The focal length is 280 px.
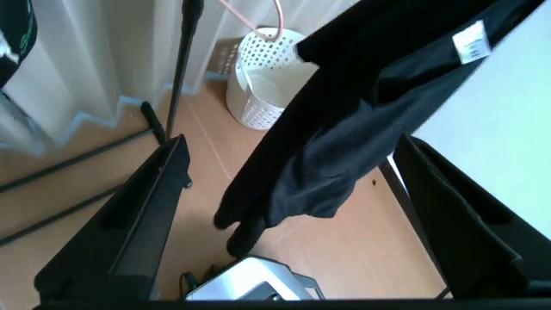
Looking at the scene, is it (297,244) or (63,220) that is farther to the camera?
(297,244)

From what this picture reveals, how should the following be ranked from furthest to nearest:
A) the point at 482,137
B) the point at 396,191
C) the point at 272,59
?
the point at 396,191 > the point at 272,59 > the point at 482,137

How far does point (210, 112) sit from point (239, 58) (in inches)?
14.09

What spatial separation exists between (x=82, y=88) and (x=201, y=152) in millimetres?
512

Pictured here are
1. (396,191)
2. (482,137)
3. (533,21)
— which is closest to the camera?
(533,21)

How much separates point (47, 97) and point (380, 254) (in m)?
1.575

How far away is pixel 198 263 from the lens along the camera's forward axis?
1.129 meters

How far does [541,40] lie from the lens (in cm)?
91.6

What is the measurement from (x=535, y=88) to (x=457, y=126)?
299mm

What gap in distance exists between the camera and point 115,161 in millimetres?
1115

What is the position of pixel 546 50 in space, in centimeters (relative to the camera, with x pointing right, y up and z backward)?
(90.1, 34.6, -91.5)

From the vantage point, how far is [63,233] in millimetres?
981

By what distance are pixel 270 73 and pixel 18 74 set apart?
1.019m

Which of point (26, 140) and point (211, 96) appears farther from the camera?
point (211, 96)

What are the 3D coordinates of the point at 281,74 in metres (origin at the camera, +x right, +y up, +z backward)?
(0.044, 0.416, -1.443)

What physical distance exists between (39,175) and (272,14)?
3.472ft

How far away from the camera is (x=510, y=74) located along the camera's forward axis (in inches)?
39.81

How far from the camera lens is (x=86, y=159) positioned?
42.34 inches

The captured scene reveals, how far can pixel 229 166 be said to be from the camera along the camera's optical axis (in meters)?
1.297

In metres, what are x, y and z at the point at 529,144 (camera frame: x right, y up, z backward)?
(0.971, 0.042, -1.046)

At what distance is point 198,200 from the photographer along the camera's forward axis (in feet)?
3.940

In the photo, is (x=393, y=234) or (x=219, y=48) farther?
(x=393, y=234)

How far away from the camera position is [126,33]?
0.796 m
